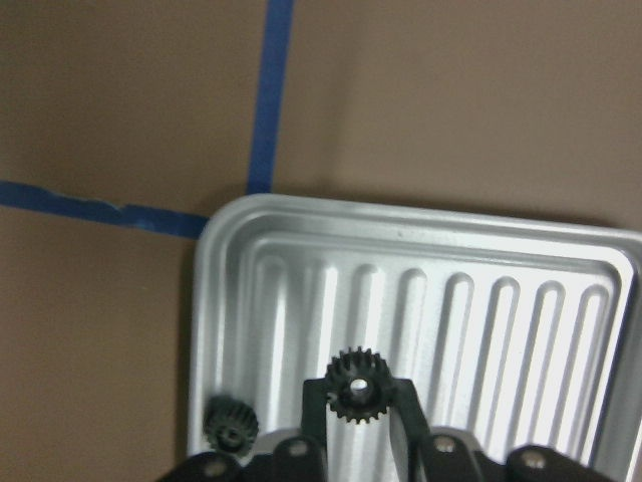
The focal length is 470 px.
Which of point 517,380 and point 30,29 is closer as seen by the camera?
point 30,29

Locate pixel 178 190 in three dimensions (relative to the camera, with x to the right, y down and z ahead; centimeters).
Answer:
(-6.4, -2.2, 20.5)

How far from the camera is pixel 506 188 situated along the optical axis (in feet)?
0.693

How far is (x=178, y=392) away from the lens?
0.731 ft

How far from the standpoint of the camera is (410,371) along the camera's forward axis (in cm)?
22.3

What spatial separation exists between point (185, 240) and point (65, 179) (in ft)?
0.186

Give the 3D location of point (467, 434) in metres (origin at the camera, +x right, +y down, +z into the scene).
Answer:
(0.036, 0.048, 0.116)

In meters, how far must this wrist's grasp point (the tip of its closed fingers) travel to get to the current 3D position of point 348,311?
0.061

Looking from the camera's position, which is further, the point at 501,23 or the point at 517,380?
the point at 517,380

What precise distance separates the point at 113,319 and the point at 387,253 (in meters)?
0.129

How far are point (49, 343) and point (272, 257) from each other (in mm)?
112

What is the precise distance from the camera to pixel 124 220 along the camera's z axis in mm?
206

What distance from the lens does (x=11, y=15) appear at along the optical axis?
0.190 metres

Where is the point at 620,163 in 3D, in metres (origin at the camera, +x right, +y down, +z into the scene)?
(0.135, -0.035, 0.211)

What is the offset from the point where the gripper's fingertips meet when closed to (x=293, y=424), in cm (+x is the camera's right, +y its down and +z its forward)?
(-2.6, 3.0, 6.4)

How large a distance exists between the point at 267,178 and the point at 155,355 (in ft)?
0.323

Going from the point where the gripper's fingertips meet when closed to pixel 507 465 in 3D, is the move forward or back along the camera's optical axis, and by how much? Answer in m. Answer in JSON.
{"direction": "back", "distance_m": 0.057}

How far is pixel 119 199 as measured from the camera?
0.670ft

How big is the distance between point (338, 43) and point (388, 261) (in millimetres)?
96

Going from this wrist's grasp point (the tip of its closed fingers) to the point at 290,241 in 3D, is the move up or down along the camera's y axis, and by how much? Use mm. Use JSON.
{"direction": "up", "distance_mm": 57}

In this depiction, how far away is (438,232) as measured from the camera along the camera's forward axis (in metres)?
0.207

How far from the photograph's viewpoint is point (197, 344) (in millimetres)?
210

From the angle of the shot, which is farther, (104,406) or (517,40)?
(104,406)

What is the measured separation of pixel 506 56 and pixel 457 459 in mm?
166

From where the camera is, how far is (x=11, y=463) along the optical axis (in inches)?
8.86
